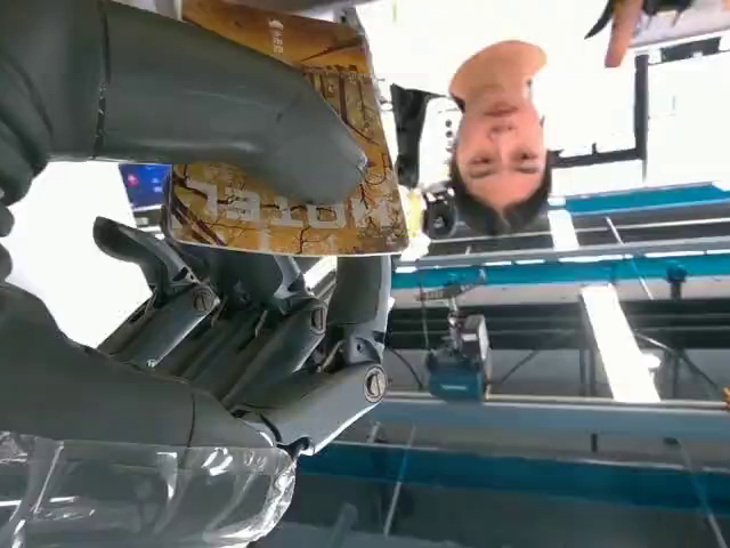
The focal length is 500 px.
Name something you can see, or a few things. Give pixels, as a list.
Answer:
- gold patterned card [302,238]

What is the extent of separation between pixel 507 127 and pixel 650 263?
160.08 inches

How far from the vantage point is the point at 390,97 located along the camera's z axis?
7.129ft

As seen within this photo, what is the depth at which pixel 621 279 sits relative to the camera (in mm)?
4353

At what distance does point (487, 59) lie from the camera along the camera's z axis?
83.9cm

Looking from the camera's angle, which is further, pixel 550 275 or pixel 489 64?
pixel 550 275

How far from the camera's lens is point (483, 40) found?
0.824 meters

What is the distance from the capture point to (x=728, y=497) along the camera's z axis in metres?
2.389

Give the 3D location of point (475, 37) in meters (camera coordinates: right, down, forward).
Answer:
(0.180, -0.390, 0.818)

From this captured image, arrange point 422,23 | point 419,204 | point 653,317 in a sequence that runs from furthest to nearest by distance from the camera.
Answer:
point 653,317 > point 419,204 > point 422,23

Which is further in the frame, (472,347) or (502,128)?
(472,347)

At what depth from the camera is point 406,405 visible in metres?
2.790

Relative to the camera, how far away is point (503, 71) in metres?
0.832

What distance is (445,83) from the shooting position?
0.919 meters

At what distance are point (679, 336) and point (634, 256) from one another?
1.152 metres

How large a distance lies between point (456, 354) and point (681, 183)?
14.296ft

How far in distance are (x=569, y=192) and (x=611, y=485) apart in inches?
172.26

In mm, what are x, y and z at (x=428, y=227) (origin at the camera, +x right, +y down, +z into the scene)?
(293, -216, 2324)
